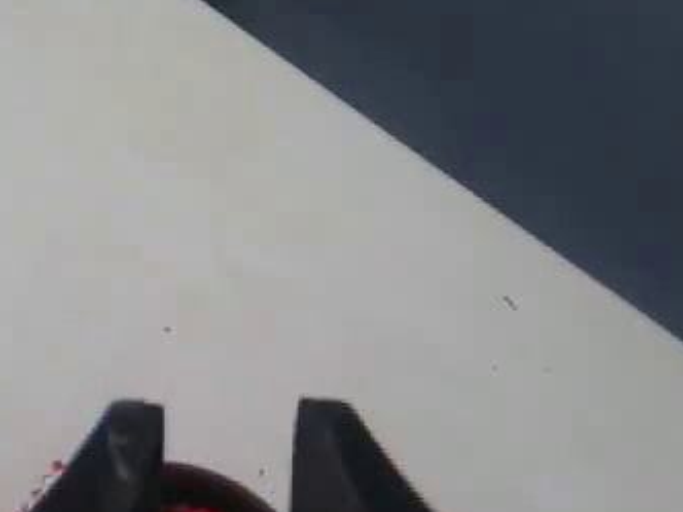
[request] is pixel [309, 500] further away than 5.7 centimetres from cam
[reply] yes
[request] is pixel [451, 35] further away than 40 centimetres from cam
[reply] yes
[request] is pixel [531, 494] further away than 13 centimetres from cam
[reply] yes
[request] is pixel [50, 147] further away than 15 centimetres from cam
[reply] yes
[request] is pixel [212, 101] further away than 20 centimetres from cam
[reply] yes
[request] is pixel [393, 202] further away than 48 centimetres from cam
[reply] no
